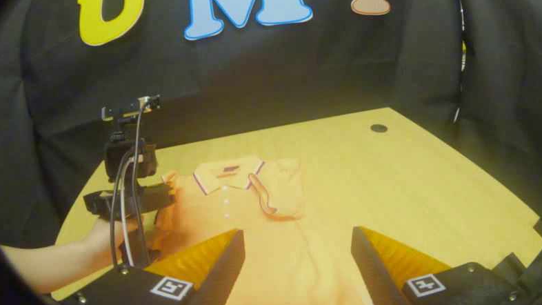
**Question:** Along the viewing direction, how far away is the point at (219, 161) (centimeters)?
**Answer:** 54.7

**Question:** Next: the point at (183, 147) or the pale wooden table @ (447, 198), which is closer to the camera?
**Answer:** pale wooden table @ (447, 198)

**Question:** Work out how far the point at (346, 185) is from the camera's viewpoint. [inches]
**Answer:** 17.0

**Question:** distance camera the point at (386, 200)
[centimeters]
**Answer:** 37.5

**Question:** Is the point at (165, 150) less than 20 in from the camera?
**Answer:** no

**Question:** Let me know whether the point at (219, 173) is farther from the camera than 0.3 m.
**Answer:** yes

